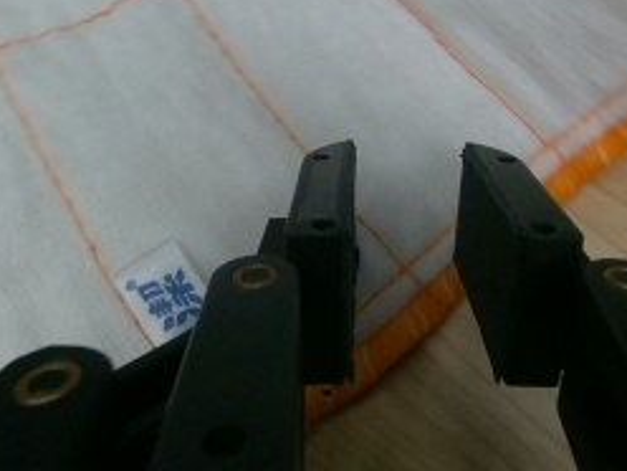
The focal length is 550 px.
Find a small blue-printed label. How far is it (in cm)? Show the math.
Pixel: (165, 302)
Opposite edges: (135, 313), (196, 273)
Span in the image = sqrt((196 - 135)**2 + (313 - 273)**2) = 73 px
Actual span ~ 1.2 cm
Depth = focal length * actual span / span in the image = 550 * 1.2 / 73 = 9.0 cm
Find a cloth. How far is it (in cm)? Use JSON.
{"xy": [132, 26], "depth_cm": 13.5}
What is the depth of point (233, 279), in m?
0.07
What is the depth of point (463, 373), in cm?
10.4
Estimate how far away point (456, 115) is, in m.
0.12
